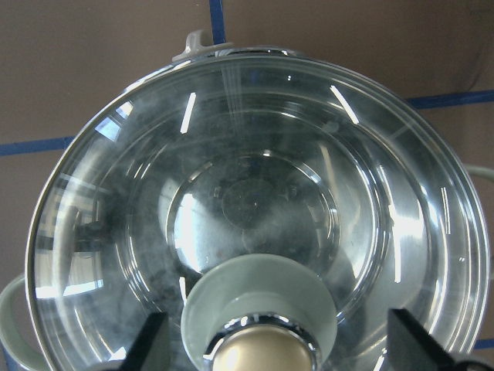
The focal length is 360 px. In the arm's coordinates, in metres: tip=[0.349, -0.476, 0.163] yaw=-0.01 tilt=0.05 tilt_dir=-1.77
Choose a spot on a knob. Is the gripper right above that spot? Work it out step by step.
Knob: pixel (258, 305)
Spot straight below the gripper: (275, 317)
Offset right in the image: about -0.007 m
Offset up in the image: about 0.018 m
Image right, in the arm's axes = (cos(yaw), sin(yaw)) = (cos(-0.01), sin(-0.01)) = (1.000, -0.010)
Image up, in the arm's axes = (-sin(yaw), cos(yaw)) = (0.010, 1.000)
Move = offset right * image right + offset up * image up = -0.007 * (1.000, -0.010) + 0.018 * (0.010, 1.000) = (-0.007, 0.018) m
Target = tip + move = (0.349, -0.476) + (-0.007, 0.018) = (0.342, -0.458) m
Length of the move = sqrt((-0.007)^2 + 0.018^2) = 0.019 m
Lined up (within 0.02 m)? 0.019 < 0.02, so yes
